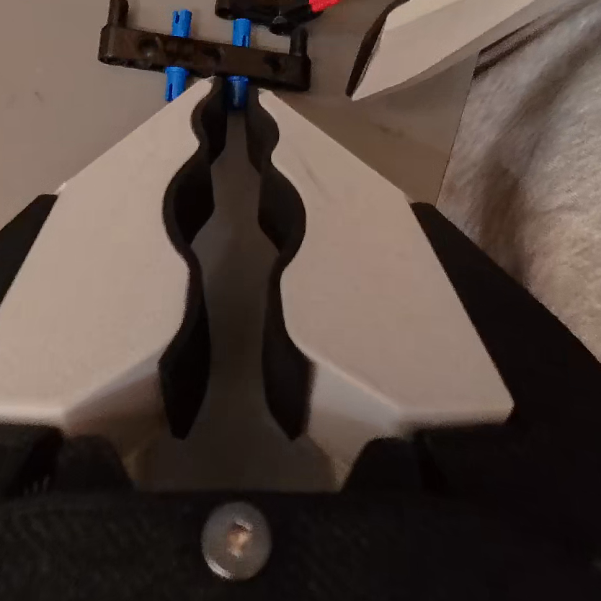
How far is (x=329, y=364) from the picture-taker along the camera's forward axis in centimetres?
7.4

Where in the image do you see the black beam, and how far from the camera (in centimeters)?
(204,49), 13.5 centimeters

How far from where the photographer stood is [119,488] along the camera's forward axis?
2.46 inches

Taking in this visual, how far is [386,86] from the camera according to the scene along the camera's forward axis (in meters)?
0.135

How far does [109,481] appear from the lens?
6.3 cm

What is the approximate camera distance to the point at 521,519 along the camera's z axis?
6.5cm

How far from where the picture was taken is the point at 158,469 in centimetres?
14.2

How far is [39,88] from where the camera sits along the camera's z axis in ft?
0.412
